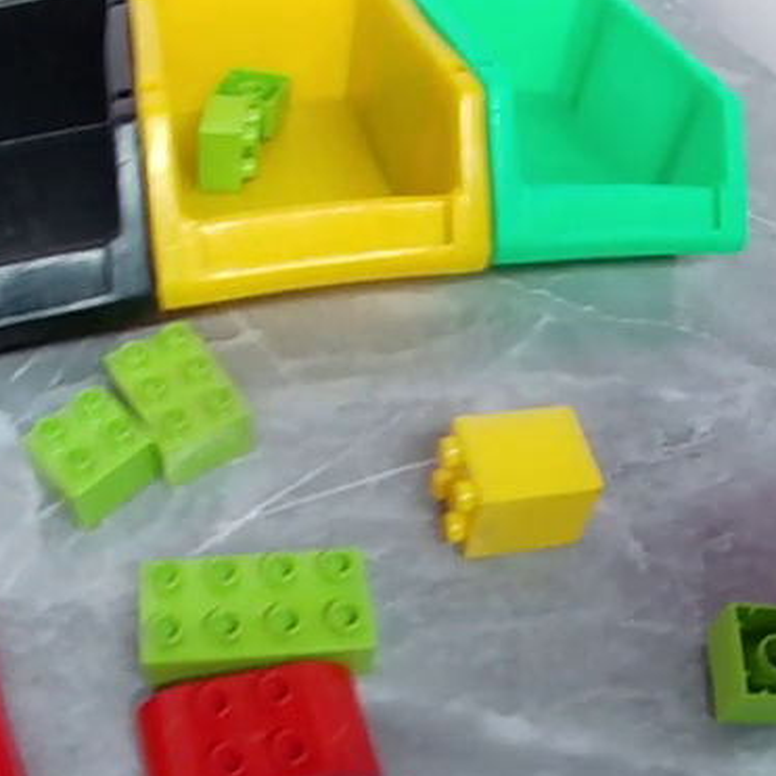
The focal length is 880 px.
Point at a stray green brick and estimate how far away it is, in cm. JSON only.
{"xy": [88, 448], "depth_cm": 24.2}
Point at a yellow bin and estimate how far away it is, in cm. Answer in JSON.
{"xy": [346, 166], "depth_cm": 37.6}
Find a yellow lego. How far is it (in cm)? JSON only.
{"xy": [519, 484], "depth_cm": 25.4}
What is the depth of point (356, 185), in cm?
36.9
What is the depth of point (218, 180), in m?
0.344
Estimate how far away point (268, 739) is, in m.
0.206
